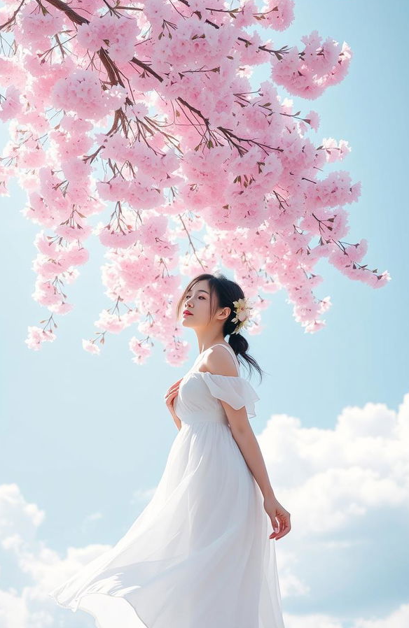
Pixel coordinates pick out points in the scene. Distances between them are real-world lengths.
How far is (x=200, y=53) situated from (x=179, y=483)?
7.95ft

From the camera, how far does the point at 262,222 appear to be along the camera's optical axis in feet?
13.7

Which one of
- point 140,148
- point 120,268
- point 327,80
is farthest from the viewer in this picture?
point 120,268

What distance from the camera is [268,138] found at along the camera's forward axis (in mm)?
4016

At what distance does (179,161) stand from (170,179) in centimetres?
21

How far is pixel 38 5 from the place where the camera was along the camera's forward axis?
154 inches

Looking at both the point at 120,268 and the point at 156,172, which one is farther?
the point at 120,268

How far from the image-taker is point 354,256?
4707 millimetres

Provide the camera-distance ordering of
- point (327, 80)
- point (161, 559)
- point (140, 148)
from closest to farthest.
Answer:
point (161, 559)
point (140, 148)
point (327, 80)

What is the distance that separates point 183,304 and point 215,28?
1.68 meters

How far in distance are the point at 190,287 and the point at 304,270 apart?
1.96m

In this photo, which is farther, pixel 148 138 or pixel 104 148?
pixel 148 138

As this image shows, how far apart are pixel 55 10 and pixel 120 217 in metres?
1.38

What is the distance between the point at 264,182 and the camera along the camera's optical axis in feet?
12.9

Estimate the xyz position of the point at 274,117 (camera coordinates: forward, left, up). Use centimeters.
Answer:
(400, -45, 126)

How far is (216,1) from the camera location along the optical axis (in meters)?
3.83

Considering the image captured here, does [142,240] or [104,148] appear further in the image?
[142,240]

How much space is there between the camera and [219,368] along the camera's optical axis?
349 centimetres

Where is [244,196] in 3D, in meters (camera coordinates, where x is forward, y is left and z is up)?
(3.97, -0.26, 0.75)

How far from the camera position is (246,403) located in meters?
3.39

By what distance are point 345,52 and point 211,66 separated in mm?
1433

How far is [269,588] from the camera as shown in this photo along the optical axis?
11.1 ft

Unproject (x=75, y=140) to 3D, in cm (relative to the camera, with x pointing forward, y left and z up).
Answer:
(417, 86, 116)
